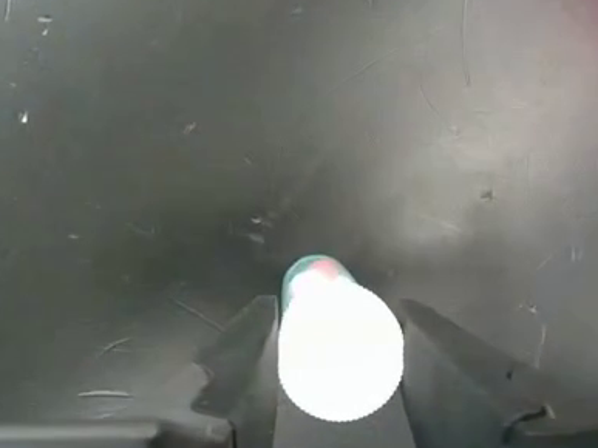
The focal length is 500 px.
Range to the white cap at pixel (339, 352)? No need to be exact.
4 inches
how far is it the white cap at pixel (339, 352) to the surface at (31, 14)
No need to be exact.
5 inches
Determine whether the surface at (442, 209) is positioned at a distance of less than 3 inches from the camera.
no
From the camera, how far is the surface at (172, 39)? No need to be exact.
6 inches
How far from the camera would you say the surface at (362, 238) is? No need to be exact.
6 inches
